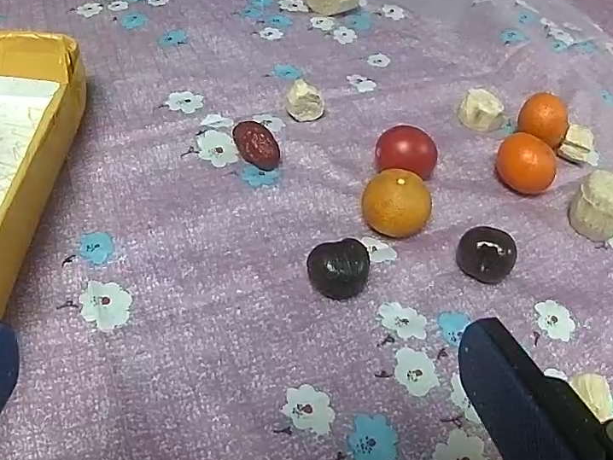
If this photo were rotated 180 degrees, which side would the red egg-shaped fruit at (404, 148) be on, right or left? left
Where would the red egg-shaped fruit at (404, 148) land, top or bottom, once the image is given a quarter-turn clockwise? bottom
